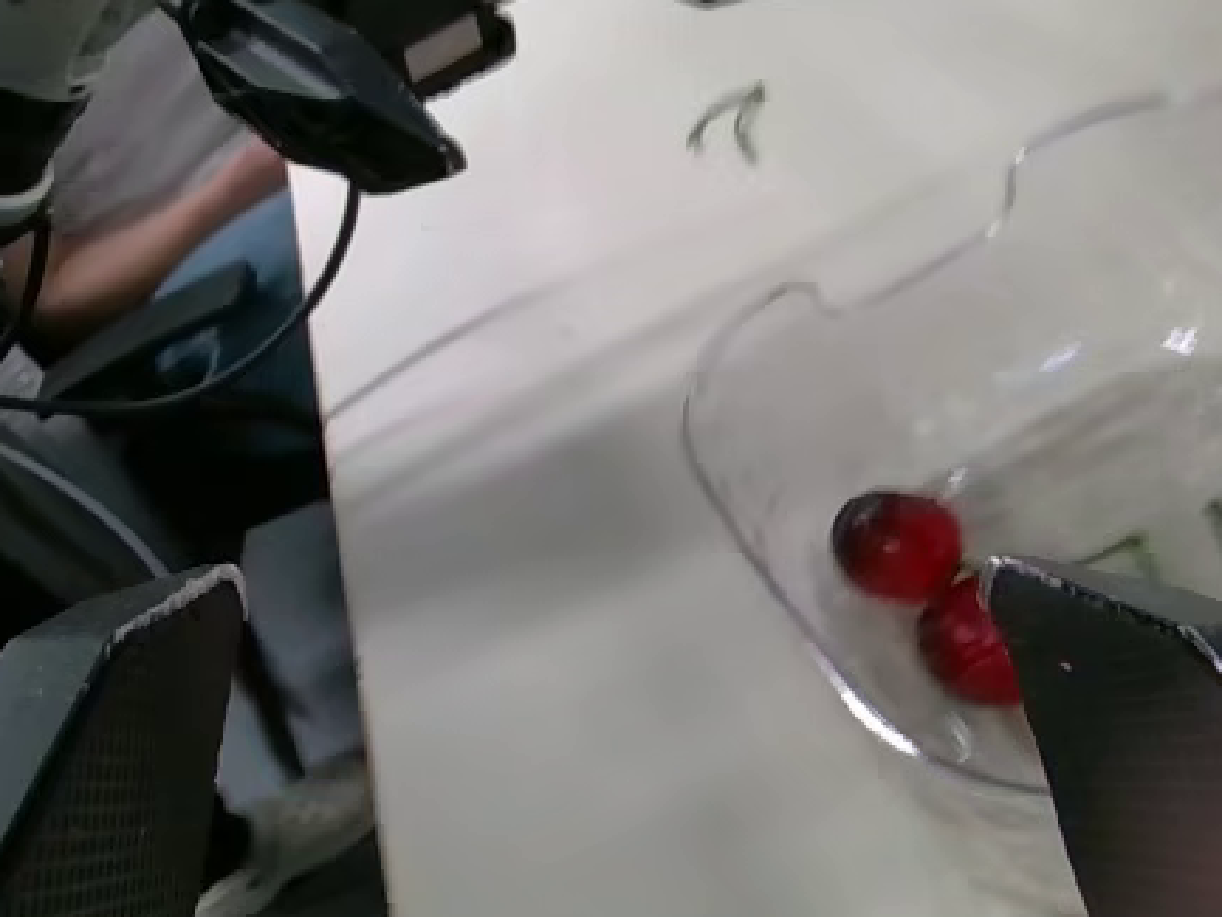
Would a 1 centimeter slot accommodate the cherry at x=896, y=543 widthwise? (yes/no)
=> No.
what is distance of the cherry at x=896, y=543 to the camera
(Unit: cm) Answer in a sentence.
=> The cherry at x=896, y=543 is at a depth of 26.6 centimeters.
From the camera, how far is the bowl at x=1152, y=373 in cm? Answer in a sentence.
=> The bowl at x=1152, y=373 is at a depth of 28.6 centimeters.
